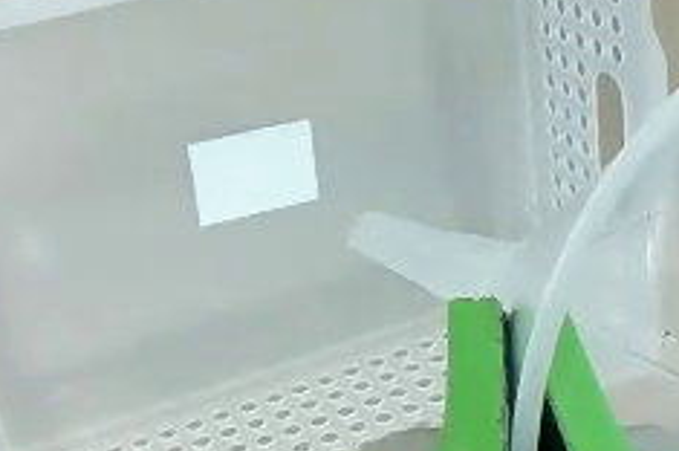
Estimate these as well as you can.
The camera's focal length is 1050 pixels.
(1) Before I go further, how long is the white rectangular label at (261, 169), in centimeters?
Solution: 5.1 centimeters
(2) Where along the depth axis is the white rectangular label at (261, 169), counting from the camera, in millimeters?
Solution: 415 millimeters
